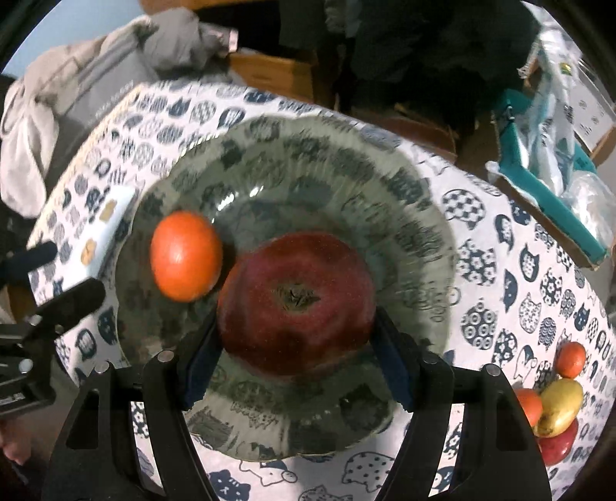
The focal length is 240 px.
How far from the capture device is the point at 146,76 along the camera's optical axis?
12.12 inches

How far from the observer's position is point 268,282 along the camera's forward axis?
0.079m

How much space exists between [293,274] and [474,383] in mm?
77

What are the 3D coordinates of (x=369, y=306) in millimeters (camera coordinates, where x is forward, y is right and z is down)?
(86, 27, 22)

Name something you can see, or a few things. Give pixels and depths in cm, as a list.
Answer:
- table (501, 270): 13.8 cm

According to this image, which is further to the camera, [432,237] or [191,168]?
[191,168]

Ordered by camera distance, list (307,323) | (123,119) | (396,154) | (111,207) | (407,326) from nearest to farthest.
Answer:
1. (307,323)
2. (407,326)
3. (396,154)
4. (111,207)
5. (123,119)

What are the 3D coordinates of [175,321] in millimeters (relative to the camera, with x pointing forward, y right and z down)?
(183, -107, 64)

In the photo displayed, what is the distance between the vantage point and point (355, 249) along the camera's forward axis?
0.180 metres

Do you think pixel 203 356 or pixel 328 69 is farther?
pixel 328 69

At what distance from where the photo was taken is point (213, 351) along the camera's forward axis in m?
0.086

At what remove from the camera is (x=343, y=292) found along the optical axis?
0.079m

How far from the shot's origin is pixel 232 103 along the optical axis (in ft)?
0.781

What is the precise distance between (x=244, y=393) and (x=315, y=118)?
0.253m

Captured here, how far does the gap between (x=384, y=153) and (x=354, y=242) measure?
8.9 cm

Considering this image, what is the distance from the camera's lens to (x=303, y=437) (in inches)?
5.23

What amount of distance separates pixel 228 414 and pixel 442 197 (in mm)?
253

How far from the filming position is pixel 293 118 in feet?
0.698
